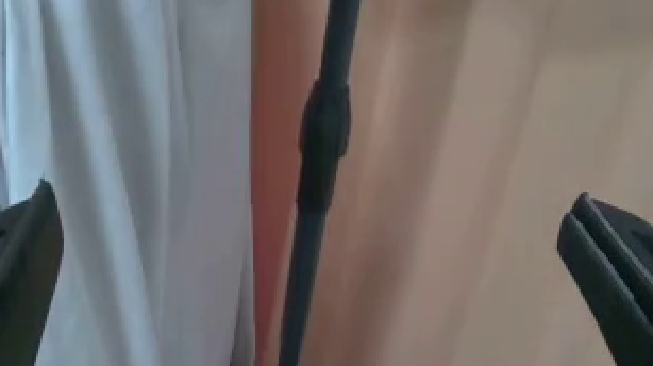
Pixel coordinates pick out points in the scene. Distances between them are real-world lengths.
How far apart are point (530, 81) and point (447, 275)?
0.860 ft

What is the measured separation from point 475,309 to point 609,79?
0.33 meters

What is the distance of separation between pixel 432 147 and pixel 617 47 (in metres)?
0.20

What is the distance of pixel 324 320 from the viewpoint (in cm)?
90.7

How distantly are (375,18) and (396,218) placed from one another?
240 millimetres

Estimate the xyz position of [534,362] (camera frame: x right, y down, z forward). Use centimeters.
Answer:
(28.2, 24.5, 94.8)

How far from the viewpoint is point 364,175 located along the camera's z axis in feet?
2.56

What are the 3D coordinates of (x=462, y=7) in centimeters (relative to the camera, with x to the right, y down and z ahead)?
(12.6, -16.2, 67.7)

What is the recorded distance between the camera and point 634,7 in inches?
26.92

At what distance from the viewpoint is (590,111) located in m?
0.74

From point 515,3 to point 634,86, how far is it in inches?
6.25

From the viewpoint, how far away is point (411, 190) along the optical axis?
794 millimetres

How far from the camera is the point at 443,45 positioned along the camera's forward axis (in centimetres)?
69.7

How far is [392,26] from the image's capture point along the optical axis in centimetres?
68.4

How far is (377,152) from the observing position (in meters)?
0.76

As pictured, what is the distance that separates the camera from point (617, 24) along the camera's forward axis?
2.272 ft

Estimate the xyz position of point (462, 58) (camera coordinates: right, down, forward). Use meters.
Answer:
(0.132, -0.120, 0.706)

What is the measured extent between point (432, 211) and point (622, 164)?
20.6 cm
